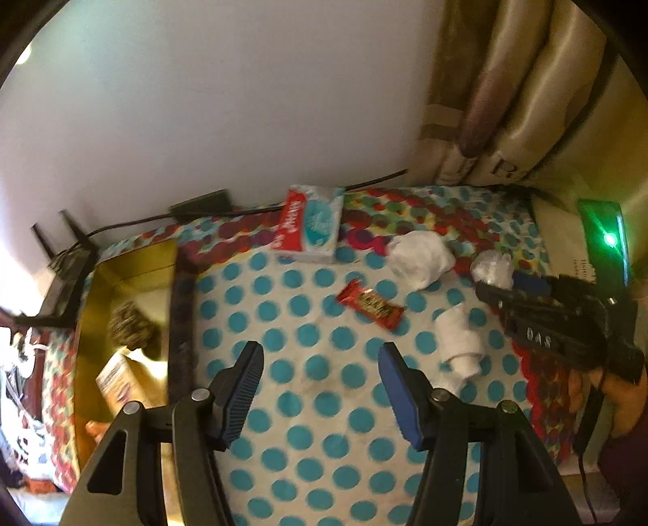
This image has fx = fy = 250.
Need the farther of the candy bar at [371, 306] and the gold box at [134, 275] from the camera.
gold box

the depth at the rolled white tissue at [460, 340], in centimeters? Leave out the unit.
18.7

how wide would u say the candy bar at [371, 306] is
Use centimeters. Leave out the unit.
2.4

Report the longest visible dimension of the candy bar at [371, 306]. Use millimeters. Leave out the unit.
64

